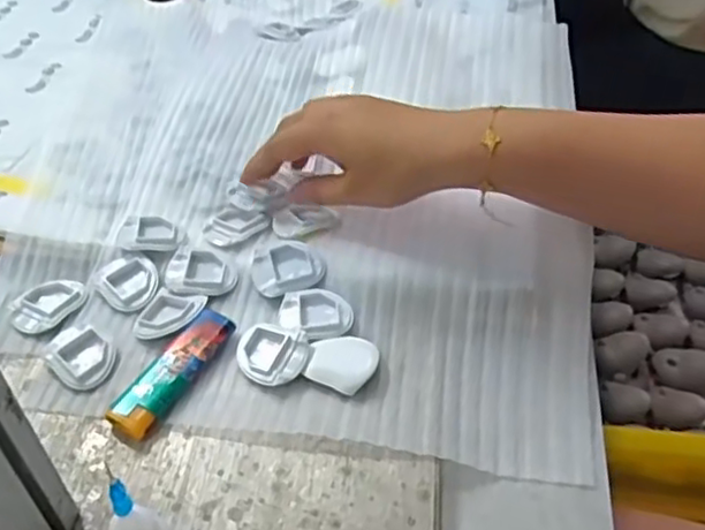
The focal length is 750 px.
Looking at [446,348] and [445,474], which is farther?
[446,348]

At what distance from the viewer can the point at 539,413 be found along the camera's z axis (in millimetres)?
383

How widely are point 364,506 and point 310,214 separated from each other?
190 mm

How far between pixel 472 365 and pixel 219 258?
157 mm

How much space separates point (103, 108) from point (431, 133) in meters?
0.273

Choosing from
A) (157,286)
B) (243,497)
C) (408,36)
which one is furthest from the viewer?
(408,36)

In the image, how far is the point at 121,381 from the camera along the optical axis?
1.255 feet

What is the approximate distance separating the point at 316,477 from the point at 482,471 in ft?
0.259

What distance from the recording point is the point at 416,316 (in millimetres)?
405

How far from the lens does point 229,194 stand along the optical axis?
1.546ft

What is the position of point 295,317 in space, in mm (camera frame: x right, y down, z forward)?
(-31, 28, 400)

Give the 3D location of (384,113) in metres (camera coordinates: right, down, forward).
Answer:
(0.018, -0.086, 0.424)

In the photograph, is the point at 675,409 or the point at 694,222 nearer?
the point at 694,222

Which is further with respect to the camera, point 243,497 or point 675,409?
point 675,409

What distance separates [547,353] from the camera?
15.94 inches

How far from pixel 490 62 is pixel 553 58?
0.054m

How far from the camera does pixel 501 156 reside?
15.13 inches

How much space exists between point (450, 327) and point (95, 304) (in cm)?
19.9

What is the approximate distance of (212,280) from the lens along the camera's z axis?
1.385 feet

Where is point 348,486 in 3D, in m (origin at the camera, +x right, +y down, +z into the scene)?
(-0.002, 0.102, 0.342)

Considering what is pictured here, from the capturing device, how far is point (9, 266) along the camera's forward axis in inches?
17.73

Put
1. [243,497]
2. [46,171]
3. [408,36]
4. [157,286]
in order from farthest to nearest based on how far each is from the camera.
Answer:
1. [408,36]
2. [46,171]
3. [157,286]
4. [243,497]

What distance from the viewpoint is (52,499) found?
31.0 centimetres
